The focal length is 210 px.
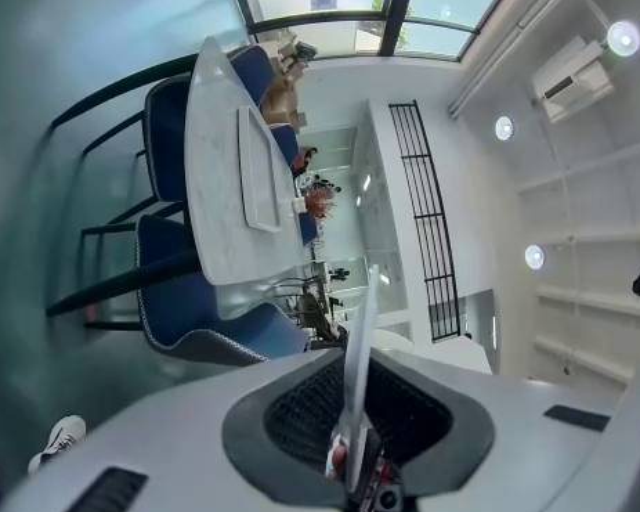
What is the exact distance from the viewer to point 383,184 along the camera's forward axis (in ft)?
14.905

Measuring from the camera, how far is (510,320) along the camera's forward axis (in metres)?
3.745

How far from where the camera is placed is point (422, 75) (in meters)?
3.331

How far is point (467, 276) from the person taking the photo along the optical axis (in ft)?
13.334

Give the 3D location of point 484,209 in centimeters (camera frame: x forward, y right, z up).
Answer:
(399.9, 389.3, 108.7)

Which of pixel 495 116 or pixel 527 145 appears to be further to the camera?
pixel 495 116

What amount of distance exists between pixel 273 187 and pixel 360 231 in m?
5.509

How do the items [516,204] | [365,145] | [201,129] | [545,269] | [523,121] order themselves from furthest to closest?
[365,145] → [516,204] → [545,269] → [523,121] → [201,129]

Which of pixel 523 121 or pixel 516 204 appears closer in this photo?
pixel 523 121

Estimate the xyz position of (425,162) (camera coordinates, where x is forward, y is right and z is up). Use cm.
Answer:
(422.9, 242.1, 219.9)

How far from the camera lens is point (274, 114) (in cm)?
341.7

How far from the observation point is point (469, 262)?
4.062m

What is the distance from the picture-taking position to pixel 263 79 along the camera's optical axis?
26.94 inches

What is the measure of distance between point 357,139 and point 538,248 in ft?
18.481

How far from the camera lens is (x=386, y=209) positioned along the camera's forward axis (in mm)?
4612

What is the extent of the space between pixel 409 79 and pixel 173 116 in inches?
203.59

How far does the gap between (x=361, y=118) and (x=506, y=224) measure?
4.726 meters

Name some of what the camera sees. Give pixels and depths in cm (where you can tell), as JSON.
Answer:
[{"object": "plate", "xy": [357, 360]}, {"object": "table", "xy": [213, 184], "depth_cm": 41.3}]
